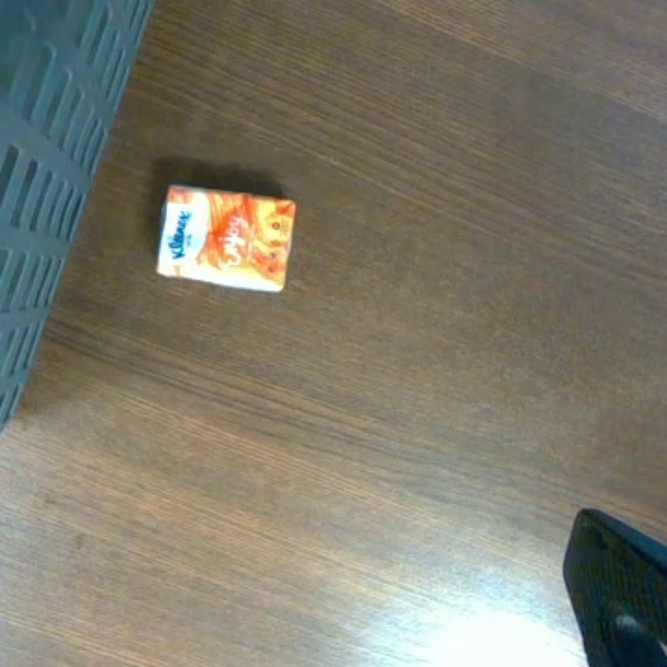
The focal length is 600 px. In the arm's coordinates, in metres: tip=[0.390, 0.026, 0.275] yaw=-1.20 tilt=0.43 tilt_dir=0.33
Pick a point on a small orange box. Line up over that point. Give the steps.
Small orange box: at (226, 228)
Spot straight below the gripper: (266, 377)
Error right in the image ≈ -0.024 m
Error up in the image ≈ 0.089 m
Image right, in the arm's axes = (cos(yaw), sin(yaw)) = (cos(-1.20), sin(-1.20)) = (0.362, -0.932)
Image up, in the arm's axes = (-sin(yaw), cos(yaw)) = (0.932, 0.362)
Move = error right × image right + error up × image up = -0.024 × (0.362, -0.932) + 0.089 × (0.932, 0.362) = (0.074, 0.055) m
New position = tip + move = (0.390, 0.026) + (0.074, 0.055) = (0.464, 0.081) m
Distance to move = √(0.074² + 0.055²) = 0.092 m
Lined up already (within 0.02 m)? 0.092 ≥ 0.02, so no
